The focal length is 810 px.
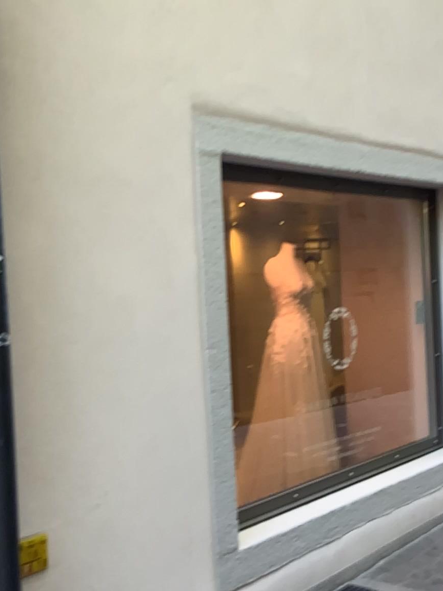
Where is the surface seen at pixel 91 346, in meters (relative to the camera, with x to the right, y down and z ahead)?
(-0.46, 0.18, 2.84)

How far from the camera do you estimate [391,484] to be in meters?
4.55

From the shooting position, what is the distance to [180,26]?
10.7 ft

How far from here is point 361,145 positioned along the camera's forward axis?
4.29m

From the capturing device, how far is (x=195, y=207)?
3317mm

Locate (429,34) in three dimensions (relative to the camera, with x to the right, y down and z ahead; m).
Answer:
(1.25, -1.57, 4.92)

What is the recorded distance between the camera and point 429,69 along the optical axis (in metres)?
4.89

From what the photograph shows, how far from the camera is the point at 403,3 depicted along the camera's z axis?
4.72 meters

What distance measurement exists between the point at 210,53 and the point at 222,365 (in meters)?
1.31

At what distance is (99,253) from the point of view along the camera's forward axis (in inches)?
113

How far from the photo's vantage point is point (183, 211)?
326 cm

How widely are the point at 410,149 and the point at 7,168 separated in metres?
2.74

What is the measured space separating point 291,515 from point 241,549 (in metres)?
0.49

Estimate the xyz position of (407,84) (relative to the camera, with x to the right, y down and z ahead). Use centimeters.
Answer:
(106, -121, 469)

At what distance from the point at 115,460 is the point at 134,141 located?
3.88ft

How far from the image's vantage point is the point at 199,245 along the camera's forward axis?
333 centimetres
